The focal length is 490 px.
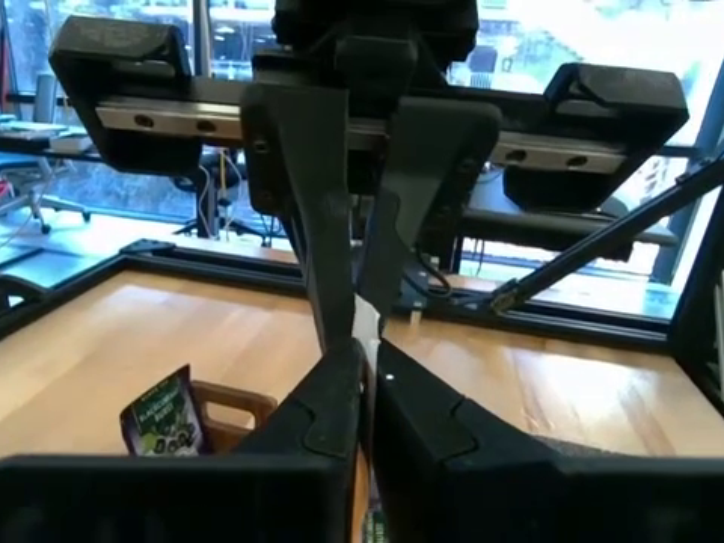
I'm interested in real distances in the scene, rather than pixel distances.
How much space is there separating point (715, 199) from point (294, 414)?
0.616 meters

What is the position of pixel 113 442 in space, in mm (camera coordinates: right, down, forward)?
(-193, 133, 359)

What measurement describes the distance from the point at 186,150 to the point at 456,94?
0.102 metres

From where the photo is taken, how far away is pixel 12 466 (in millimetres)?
33

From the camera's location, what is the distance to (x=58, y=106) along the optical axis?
3327mm

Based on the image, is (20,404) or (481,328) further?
(481,328)

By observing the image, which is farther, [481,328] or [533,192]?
[481,328]

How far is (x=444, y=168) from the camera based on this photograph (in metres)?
0.158

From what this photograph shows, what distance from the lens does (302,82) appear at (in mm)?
166

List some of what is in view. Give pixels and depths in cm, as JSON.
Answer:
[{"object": "green-printed sachet", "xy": [160, 415], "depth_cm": 29.6}]

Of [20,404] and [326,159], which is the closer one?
[326,159]

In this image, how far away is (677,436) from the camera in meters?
0.458

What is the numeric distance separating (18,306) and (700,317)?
2.502ft

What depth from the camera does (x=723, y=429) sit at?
18.93 inches

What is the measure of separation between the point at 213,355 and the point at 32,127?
7.787ft

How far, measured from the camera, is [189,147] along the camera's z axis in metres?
0.181

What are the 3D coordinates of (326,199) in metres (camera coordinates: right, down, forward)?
(-0.011, -0.022, 0.150)

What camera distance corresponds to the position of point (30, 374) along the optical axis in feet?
1.390
